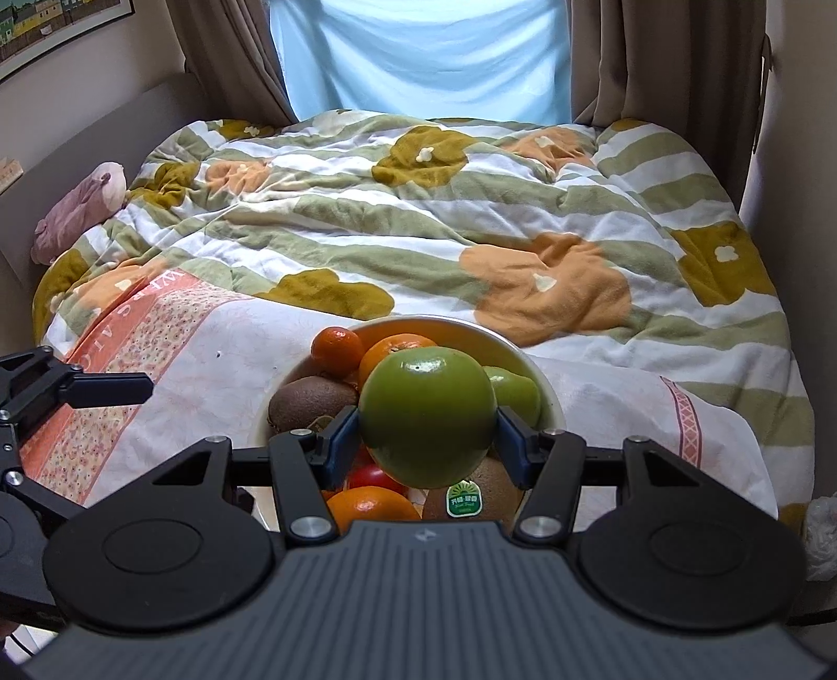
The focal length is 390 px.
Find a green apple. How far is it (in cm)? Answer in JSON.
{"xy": [428, 405], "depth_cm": 12.3}
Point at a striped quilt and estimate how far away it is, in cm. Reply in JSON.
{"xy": [594, 246], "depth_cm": 62.5}
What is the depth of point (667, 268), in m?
0.558
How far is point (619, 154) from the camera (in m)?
0.838
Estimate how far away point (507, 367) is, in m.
0.259
